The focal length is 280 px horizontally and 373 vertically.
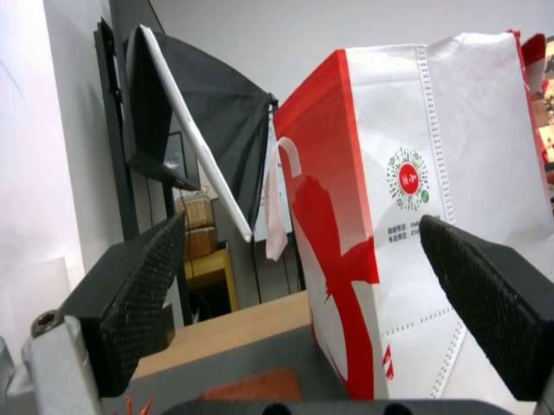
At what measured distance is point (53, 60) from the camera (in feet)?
2.951

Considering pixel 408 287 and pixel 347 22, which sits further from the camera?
pixel 347 22

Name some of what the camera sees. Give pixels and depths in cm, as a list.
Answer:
- takeout bag (404, 202): 29.1 cm

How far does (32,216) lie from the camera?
0.915m

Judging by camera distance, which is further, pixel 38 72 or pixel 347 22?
pixel 347 22

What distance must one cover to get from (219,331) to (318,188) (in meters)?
0.645

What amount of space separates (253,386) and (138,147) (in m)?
0.715

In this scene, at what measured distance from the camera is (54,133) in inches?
35.60

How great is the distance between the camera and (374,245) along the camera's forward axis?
0.285 metres

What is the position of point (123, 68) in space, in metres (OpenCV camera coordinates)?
(-0.509, -0.350, 0.931)

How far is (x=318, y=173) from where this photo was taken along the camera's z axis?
0.336m

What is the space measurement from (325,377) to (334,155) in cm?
30.3

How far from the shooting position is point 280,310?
874 mm

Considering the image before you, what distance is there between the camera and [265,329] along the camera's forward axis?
0.763 m

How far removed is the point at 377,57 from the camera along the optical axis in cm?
28.2

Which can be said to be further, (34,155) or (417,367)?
(34,155)

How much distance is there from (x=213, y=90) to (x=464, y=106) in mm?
1056

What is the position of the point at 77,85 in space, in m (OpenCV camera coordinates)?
(-0.711, -0.331, 0.997)
